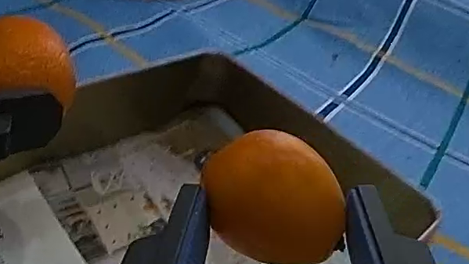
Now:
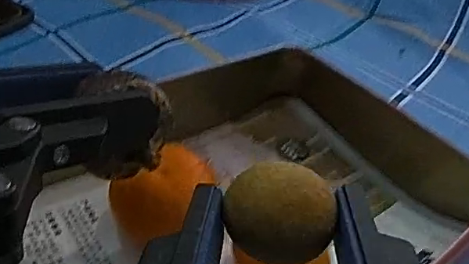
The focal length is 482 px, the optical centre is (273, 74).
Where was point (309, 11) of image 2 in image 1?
[239, 12]
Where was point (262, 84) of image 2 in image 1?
[181, 91]
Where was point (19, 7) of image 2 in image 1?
out of view
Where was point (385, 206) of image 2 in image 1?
hidden
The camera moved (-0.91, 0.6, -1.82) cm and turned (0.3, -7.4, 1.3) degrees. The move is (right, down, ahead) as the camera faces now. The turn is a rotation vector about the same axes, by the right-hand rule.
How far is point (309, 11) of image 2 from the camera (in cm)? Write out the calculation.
In image 1: (239, 12)
Lens distortion: small
With the camera's turn undone = (239, 12) rotated by (-0.3, 7.4, -1.3) degrees = (300, 15)
Disparity in x = 300 − 309 = -9 px, too small to triangulate
Depth ≈ 43.3 cm
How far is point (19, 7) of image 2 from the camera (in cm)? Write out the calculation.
In image 1: out of view, so can't triangulate
Depth ≈ 36.0 cm
